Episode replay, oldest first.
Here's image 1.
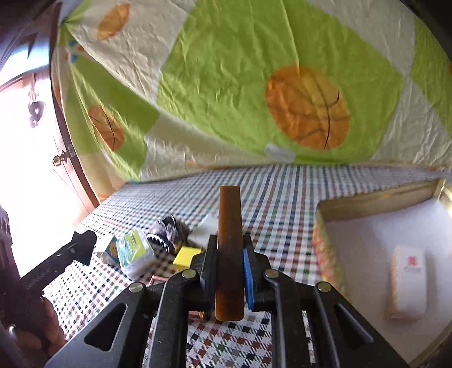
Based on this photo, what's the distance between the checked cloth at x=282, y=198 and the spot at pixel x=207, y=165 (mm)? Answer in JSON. {"value_mm": 209}
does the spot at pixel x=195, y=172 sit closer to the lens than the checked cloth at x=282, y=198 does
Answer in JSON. {"value": false}
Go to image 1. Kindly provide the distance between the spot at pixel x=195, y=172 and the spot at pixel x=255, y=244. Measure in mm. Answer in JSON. {"value_mm": 278}
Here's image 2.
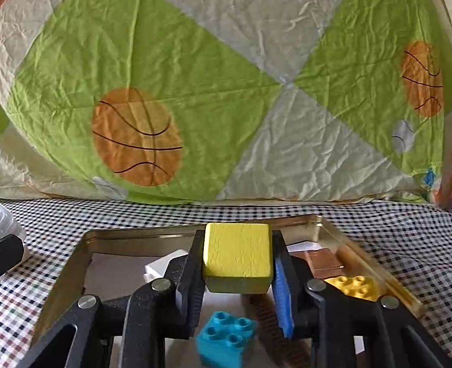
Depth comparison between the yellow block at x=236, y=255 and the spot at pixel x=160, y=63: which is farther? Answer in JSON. {"value": "spot at pixel x=160, y=63"}
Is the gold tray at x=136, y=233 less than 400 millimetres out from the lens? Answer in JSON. {"value": true}
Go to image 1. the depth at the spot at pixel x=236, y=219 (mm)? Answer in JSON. {"value_mm": 120}
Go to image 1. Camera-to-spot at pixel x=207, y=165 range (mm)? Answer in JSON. {"value_mm": 415}
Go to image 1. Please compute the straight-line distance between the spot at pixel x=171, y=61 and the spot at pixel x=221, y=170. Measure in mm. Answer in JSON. {"value_mm": 279}
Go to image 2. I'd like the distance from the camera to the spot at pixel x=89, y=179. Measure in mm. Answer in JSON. {"value_mm": 410}
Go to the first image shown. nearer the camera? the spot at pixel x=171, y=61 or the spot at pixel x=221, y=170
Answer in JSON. {"value": "spot at pixel x=171, y=61"}
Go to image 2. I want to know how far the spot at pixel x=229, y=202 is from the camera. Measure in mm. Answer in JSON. {"value_mm": 429}
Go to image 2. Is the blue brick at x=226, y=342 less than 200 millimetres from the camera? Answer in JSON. {"value": true}
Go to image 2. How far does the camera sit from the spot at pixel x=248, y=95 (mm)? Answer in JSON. {"value_mm": 362}
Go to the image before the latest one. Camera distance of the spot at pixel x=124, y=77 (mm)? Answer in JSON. {"value_mm": 298}
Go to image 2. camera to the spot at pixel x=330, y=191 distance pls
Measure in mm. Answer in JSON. {"value_mm": 420}
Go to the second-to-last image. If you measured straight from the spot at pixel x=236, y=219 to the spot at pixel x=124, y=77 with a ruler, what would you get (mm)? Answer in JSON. {"value_mm": 437}
